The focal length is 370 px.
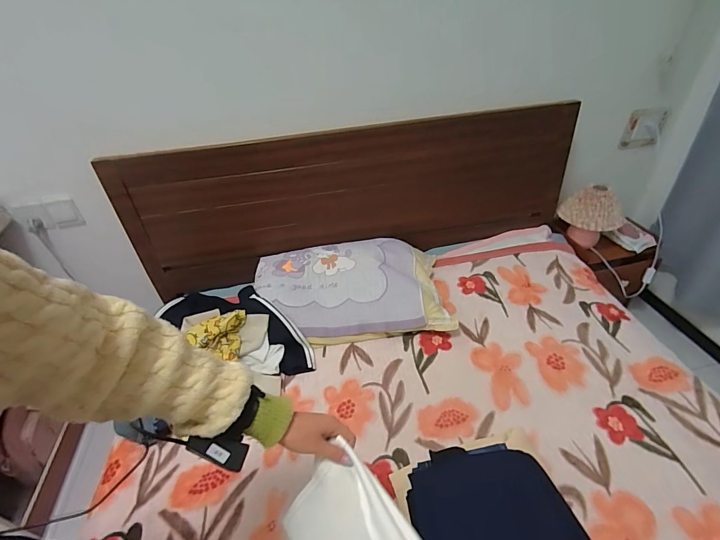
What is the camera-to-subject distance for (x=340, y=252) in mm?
1206

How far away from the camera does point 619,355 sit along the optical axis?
0.993 m

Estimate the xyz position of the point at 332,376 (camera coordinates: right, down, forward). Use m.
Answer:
(-0.076, 0.294, 1.016)

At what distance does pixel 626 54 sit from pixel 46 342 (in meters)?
1.819

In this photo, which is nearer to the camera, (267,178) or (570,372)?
(570,372)

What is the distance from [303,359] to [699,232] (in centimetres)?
149.9

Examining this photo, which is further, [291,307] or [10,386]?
[291,307]

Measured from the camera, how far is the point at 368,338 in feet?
3.573

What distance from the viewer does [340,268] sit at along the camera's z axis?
1.174 meters

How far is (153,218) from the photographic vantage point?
114.6cm

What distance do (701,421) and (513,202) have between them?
2.745 ft

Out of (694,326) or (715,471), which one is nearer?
(715,471)

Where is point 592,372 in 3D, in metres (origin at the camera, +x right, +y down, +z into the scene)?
(0.600, 0.266, 0.948)

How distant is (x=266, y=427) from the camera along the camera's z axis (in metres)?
0.446

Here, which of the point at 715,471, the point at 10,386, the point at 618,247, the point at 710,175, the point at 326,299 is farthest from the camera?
the point at 618,247

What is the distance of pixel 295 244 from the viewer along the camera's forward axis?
127.2 centimetres

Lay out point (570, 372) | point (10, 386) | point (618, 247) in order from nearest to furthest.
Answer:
point (10, 386) < point (570, 372) < point (618, 247)

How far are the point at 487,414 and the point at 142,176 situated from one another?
3.766ft

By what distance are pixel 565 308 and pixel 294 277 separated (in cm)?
85.1

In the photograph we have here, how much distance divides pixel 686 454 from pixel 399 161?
1038 mm

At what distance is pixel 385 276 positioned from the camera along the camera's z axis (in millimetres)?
1137

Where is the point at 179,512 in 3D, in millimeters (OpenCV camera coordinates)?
(-379, 507, 768)

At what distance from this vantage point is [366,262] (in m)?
1.171
